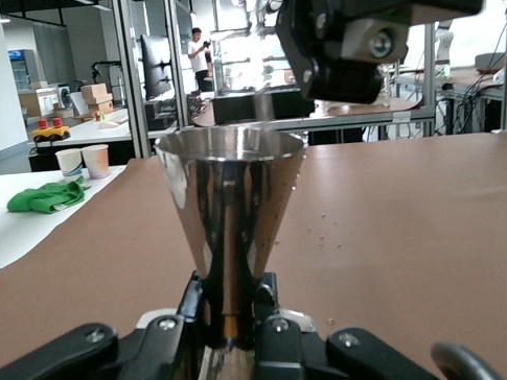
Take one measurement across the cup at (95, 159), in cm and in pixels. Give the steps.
Real size ≈ 9.6 cm
Opposite edges: (94, 145), (98, 178)
Size in the image = √((98 - 94)² + (178 - 145)²) = 33 px
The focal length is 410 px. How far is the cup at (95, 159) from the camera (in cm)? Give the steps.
Distance from the camera = focal length · real size / size in the image = 410 · 9.6 / 33 = 119.3 cm
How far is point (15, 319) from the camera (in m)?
0.493
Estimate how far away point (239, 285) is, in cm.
12.4
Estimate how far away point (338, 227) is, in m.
0.685
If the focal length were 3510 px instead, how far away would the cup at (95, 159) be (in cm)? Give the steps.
Distance from the camera = focal length · real size / size in the image = 3510 · 9.6 / 33 = 1021.1 cm
